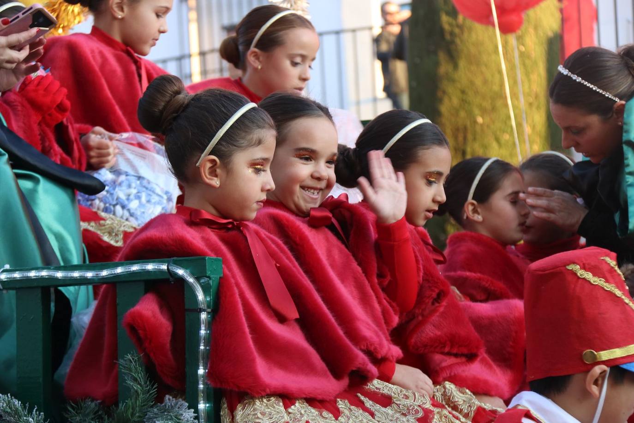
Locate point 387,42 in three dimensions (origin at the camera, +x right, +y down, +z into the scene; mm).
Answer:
(867, -2085, 22118)

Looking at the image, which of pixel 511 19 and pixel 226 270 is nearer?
pixel 226 270

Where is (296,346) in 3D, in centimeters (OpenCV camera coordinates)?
(-6, 38, 508)

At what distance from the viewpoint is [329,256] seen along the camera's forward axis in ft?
19.1

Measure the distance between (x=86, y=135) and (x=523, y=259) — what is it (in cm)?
207

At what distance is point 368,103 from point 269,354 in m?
19.3

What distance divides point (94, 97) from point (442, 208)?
1647 mm

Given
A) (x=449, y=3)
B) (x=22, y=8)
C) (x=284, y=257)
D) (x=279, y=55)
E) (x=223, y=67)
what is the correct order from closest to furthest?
(x=284, y=257), (x=22, y=8), (x=279, y=55), (x=449, y=3), (x=223, y=67)

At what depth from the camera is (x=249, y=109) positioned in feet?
18.0

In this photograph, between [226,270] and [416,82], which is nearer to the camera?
[226,270]

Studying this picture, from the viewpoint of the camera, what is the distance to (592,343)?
4388 millimetres

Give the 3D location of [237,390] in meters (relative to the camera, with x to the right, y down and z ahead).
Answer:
(-0.21, 0.47, 4.73)

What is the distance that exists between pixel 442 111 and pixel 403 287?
11.1 metres

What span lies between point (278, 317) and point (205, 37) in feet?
68.6

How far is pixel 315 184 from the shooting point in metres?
6.01

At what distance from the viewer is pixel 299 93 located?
6.85m

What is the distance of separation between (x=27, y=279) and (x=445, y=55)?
12.4 m

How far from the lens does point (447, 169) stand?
6.69m

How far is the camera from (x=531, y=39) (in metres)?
17.0

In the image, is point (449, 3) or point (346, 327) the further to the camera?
point (449, 3)

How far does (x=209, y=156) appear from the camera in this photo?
531 cm

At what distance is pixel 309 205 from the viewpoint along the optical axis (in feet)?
19.7

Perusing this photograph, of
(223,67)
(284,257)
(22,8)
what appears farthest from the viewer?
(223,67)
